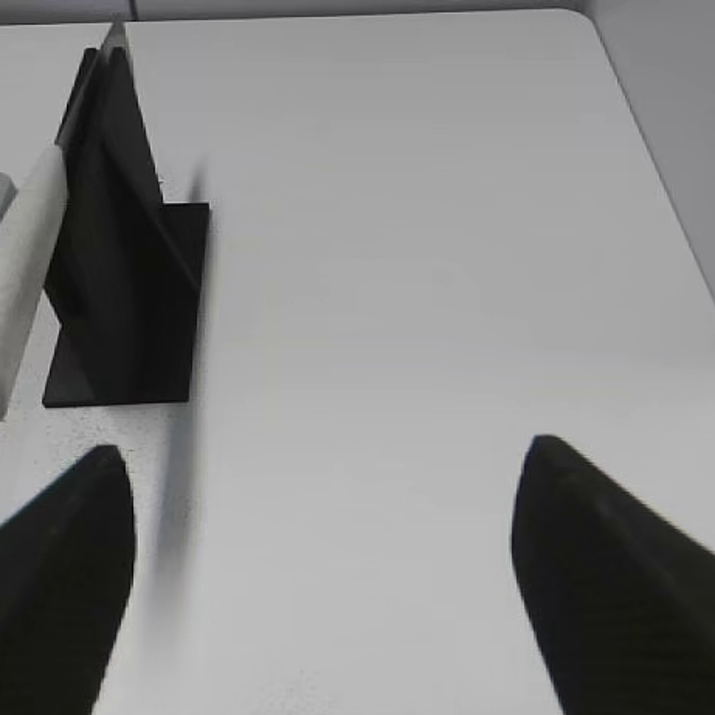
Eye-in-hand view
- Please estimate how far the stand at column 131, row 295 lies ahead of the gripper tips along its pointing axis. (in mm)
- 286 mm
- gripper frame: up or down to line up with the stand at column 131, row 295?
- down
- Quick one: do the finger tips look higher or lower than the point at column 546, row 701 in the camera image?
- higher
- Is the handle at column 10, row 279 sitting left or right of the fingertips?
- left
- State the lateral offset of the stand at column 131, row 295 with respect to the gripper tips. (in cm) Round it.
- left 10 cm
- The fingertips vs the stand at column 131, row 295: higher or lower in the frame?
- lower
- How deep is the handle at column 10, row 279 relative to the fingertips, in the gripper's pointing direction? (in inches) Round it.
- 6 in
